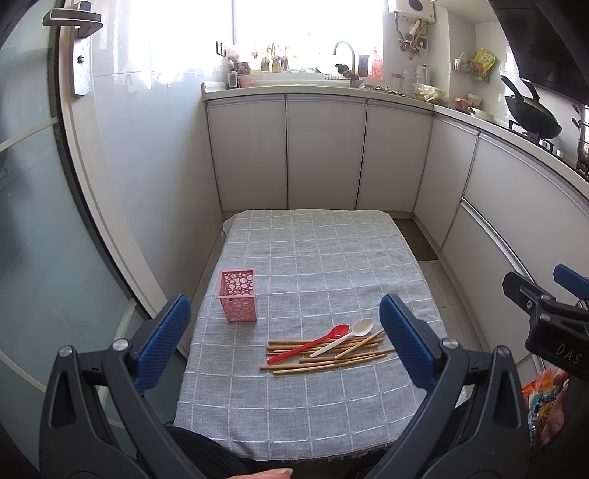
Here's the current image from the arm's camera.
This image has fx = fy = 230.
Input: Point to the white plastic spoon, then give the depth in m. Not visible? Then just say "missing".
Output: (342, 337), 0.426 m
Input: I need to know: is the red plastic spoon located at (309, 344) over 0.21 m from the camera? Not visible? Then just say "missing".
Output: Yes
